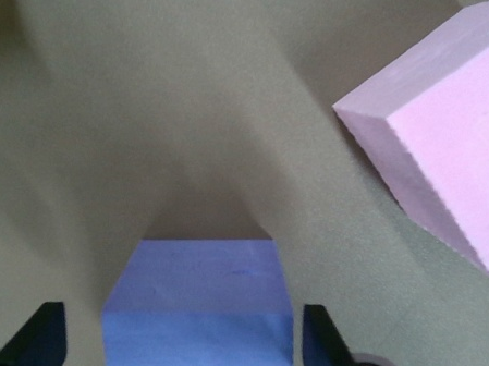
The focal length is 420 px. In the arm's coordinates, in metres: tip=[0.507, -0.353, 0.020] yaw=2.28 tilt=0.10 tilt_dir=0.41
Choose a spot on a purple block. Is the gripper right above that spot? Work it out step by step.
Purple block: pixel (196, 285)
Where the gripper would land: (183, 329)
Gap right in the image ≈ 0.007 m
Gap up in the image ≈ 0.026 m
Image right, in the arm's axes = (cos(yaw), sin(yaw)) = (cos(2.28), sin(2.28)) = (-0.651, 0.759)
Image up, in the arm's axes = (-sin(yaw), cos(yaw)) = (-0.759, -0.651)
Move = gap right × image right + gap up × image up = 0.007 × (-0.651, 0.759) + 0.026 × (-0.759, -0.651) = (-0.024, -0.012) m
Target = tip + move = (0.507, -0.353) + (-0.024, -0.012) = (0.483, -0.365) m
Length of the move = √((-0.024)² + (-0.012)²) = 0.027 m
Lined up (within 0.02 m)? 0.027 ≥ 0.02, so no
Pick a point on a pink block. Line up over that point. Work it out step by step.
Pink block: pixel (468, 155)
Where the gripper would land: (183, 329)
Gap right in the image ≈ 0.084 m
Gap up in the image ≈ 0.072 m
Image right, in the arm's axes = (cos(yaw), sin(yaw)) = (cos(2.28), sin(2.28)) = (-0.651, 0.759)
Image up, in the arm's axes = (-sin(yaw), cos(yaw)) = (-0.759, -0.651)
Move = gap right × image right + gap up × image up = 0.084 × (-0.651, 0.759) + 0.072 × (-0.759, -0.651) = (-0.109, 0.017) m
Target = tip + move = (0.507, -0.353) + (-0.109, 0.017) = (0.398, -0.336) m
Length of the move = √((-0.109)² + 0.017²) = 0.110 m
Lined up already (within 0.02 m)? 0.110 ≥ 0.02, so no
